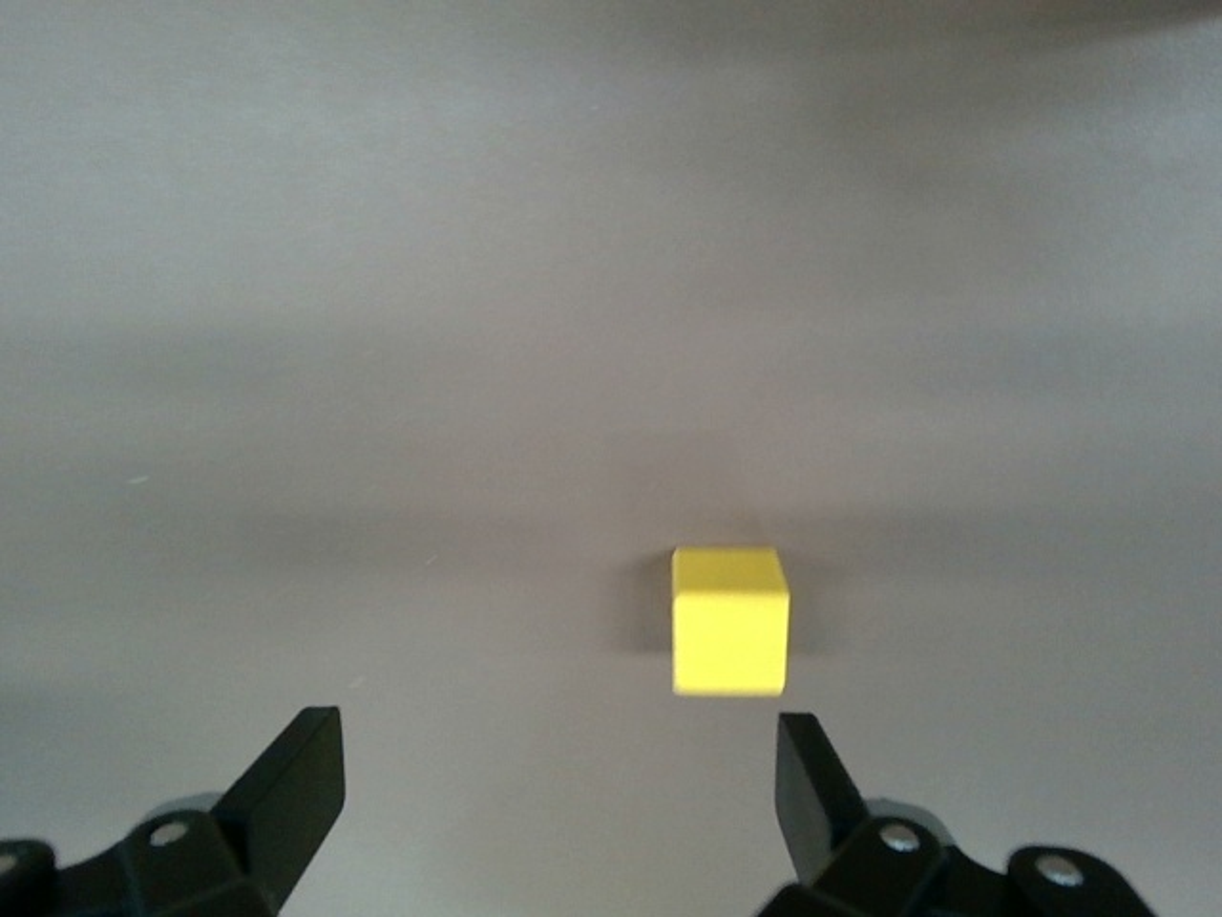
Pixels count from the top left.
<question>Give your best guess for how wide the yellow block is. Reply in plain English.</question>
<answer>The span of the yellow block from edge to edge is 4.9cm.</answer>
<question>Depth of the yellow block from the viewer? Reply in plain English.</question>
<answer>In this image, the depth of the yellow block is roughly 32.1cm.</answer>
